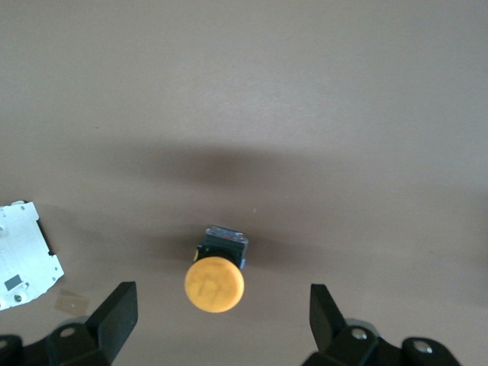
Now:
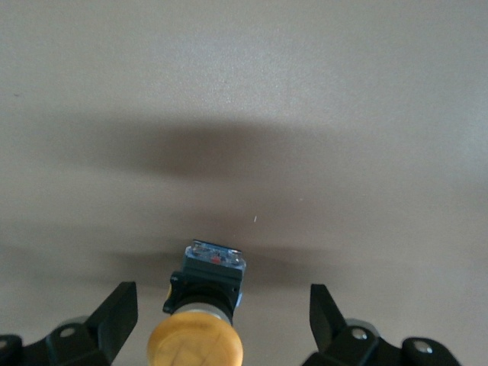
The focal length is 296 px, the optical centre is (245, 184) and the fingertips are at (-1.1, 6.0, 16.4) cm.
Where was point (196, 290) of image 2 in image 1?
[214, 251]
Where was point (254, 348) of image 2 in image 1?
[253, 303]
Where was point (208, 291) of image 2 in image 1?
[222, 252]
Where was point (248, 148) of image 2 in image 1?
[251, 163]
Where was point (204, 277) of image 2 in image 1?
[219, 246]
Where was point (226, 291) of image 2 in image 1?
[234, 254]
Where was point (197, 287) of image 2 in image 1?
[214, 250]
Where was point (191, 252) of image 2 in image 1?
[209, 232]
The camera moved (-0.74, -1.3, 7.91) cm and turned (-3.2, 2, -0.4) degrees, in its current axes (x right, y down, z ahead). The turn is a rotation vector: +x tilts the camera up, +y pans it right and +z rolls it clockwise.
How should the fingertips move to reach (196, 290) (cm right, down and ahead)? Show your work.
In image 1: (214, 251)
Lens distortion: small
Without the rotation = (214, 251) rotated by (3.2, -2, 0.4) degrees = (204, 234)
Disparity in y = 234 - 290 = -56 px
Pixels from centre = 234 - 184 = 50 px
Depth = (focal length × move down - pixels from centre × move ahead) / disparity = (296 × (-1.3) - 50 × 7.91) / (-56) = (-384.8 - 395.5) / (-56) = -780.3 / (-56) = 13.9 cm
Right of the camera = (x - centre x) × depth / focal length = (196 - 245) × 13.9 / 296 = -2.3 cm
Down from the camera = (y - centre y) × depth / focal length = (290 - 184) × 13.9 / 296 = 5.0 cm
Offset = (right, down, depth) - fingertips = (-2.3, 5.0, 13.9) - (-1.1, 6.0, 16.4) = (-1.2, -1.0, -2.5) cm
Between the fingers? maybe
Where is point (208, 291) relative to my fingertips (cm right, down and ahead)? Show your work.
In image 1: (222, 252)
Lens distortion: small
Without the rotation = (222, 252) rotated by (3.2, -2, 0.4) degrees = (211, 235)
Disparity in y = 235 - 291 = -56 px
Pixels from centre = 235 - 184 = 51 px
Depth = (focal length × move down - pixels from centre × move ahead) / disparity = (296 × (-1.3) - 51 × 7.91) / (-56) = (-384.8 - 403.41) / (-56) = -788.21 / (-56) = 14.1 cm
Right of the camera = (x - centre x) × depth / focal length = (208 - 245) × 14.1 / 296 = -1.8 cm
Down from the camera = (y - centre y) × depth / focal length = (291 - 184) × 14.1 / 296 = 5.1 cm
Offset = (right, down, depth) - fingertips = (-1.8, 5.1, 14.1) - (-1.1, 6.0, 16.4) = (-0.7, -0.9, -2.3) cm
Between the fingers? maybe
